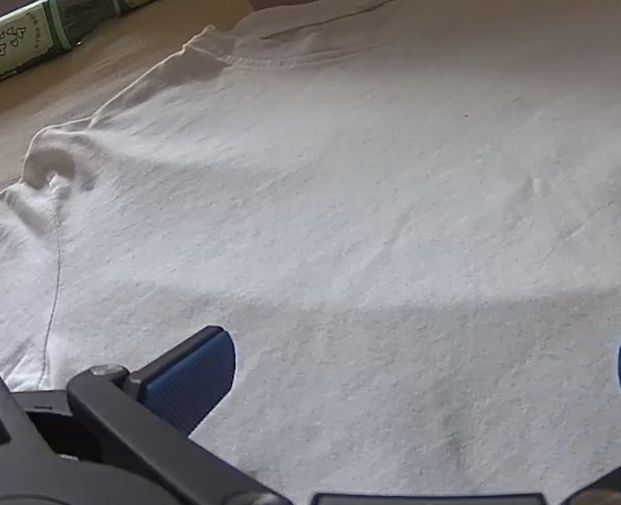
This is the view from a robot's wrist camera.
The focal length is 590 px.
The distance between the lens and the point at column 318, row 341 is eight inches.
The point at column 554, row 424 and the point at column 161, row 106 sit about ten inches from each other.
Of the point at column 202, row 123 and the point at column 554, row 424, the more remote from the camera is the point at column 202, row 123.
Comparing the point at column 124, row 304 and the point at column 565, row 355, the smaller distance from the camera belongs to the point at column 565, row 355.
Straight-line distance, the point at column 609, row 227 to the point at column 565, row 355: two inches.
As far as I can tell, the point at column 161, row 106 is thirteen inches from the camera.
The distance from the point at column 202, row 123 to the point at column 318, row 341 is six inches.
